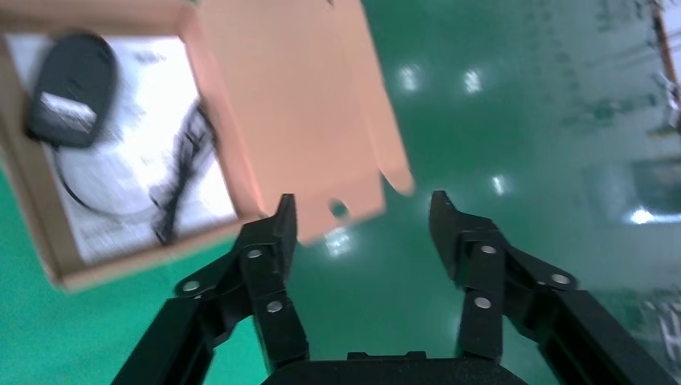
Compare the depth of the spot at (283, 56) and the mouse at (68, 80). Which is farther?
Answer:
Farther: the spot at (283, 56)
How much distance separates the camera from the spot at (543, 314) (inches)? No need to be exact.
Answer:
Around 4 inches.
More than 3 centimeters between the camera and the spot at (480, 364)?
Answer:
yes
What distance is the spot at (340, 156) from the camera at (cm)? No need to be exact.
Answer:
44 centimeters.
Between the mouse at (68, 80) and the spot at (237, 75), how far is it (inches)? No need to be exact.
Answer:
~6 inches
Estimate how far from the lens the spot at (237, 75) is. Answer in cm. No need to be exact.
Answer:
Roughly 37 centimeters from the viewpoint.
